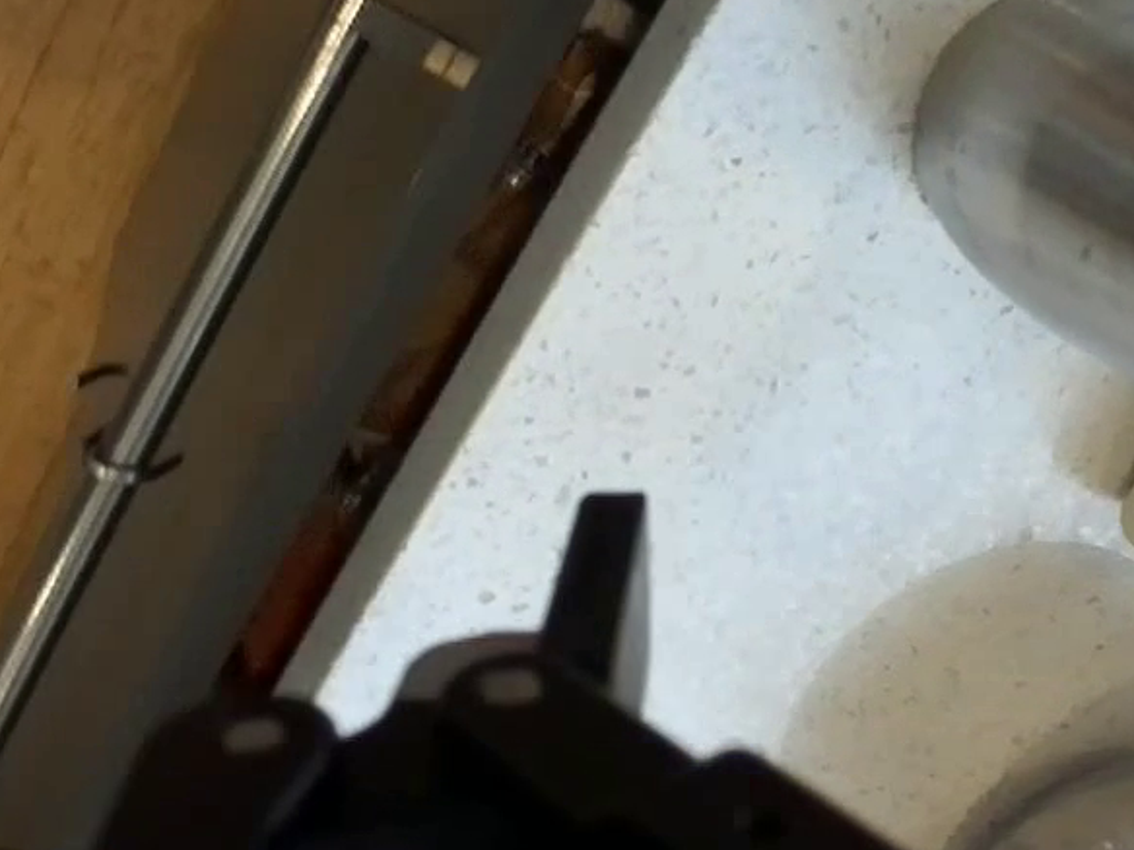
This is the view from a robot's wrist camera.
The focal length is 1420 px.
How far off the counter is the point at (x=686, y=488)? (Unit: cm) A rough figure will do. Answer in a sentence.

Its height is 0 cm.

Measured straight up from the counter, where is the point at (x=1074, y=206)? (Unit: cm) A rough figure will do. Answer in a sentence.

Its height is 8 cm.

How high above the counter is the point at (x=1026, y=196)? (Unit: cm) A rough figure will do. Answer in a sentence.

Its height is 6 cm.

